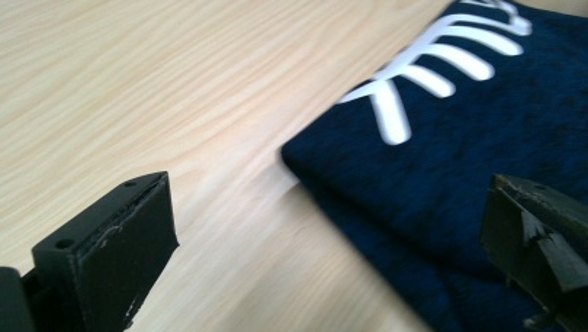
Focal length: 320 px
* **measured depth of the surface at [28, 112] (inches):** 7
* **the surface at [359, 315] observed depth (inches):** 5
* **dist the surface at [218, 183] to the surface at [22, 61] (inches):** 7
